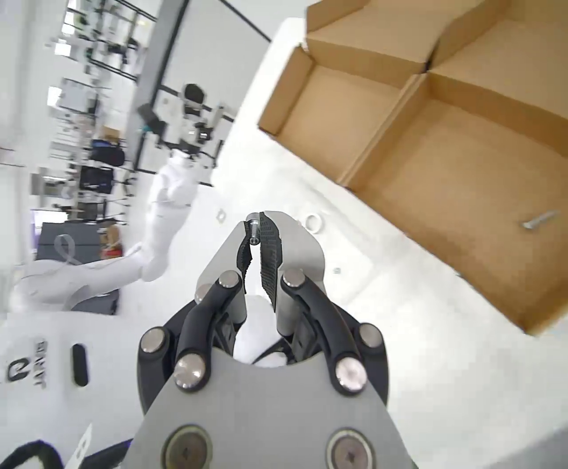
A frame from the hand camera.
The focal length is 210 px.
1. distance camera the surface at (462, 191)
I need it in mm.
approximately 313 mm
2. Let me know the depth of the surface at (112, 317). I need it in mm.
approximately 415 mm
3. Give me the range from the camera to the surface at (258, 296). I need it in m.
approximately 0.645 m
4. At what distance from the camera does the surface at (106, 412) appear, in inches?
approximately 11.5 in
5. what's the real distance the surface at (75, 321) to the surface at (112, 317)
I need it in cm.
approximately 7.0 cm
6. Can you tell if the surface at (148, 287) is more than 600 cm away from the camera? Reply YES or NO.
NO
